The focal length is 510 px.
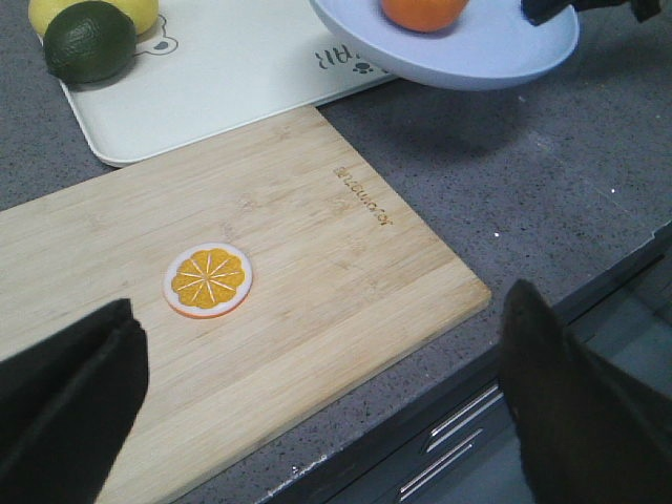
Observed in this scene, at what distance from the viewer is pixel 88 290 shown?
1.087 feet

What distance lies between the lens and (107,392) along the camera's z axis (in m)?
0.085

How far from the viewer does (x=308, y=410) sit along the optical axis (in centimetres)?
29.3

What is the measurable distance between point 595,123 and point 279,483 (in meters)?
0.413

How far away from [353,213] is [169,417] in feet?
0.603

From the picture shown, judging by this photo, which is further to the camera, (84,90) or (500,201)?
(84,90)

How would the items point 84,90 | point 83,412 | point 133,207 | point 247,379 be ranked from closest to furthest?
point 83,412, point 247,379, point 133,207, point 84,90

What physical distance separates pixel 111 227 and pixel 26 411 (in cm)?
32.1

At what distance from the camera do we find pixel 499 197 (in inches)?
16.50

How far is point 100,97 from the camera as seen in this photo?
1.570 feet

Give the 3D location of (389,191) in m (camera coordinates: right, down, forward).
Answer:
(0.040, -0.029, 0.399)

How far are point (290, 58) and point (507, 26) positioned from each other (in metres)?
0.216

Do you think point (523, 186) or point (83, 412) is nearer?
point (83, 412)

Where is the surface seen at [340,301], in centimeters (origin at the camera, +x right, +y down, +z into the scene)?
(0.3, 4.8, 33.5)

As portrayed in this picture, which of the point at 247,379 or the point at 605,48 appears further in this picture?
the point at 605,48

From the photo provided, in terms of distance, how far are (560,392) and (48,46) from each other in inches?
19.91

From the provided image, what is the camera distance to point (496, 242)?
1.278ft

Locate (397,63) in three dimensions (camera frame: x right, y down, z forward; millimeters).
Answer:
(40, -108, 338)

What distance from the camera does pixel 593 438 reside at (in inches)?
2.92

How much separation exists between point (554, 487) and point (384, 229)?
0.295 meters

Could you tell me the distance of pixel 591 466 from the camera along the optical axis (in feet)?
0.243

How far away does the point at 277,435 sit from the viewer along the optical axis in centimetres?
28.8

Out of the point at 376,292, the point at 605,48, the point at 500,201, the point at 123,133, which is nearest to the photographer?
the point at 376,292
